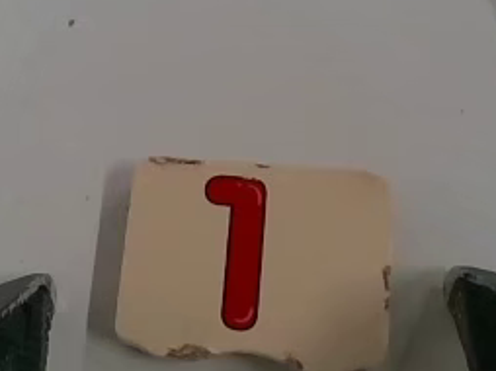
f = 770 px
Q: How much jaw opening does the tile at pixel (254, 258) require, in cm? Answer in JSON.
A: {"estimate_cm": 3.5}
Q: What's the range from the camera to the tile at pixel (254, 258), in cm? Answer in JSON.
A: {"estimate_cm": 10.3}
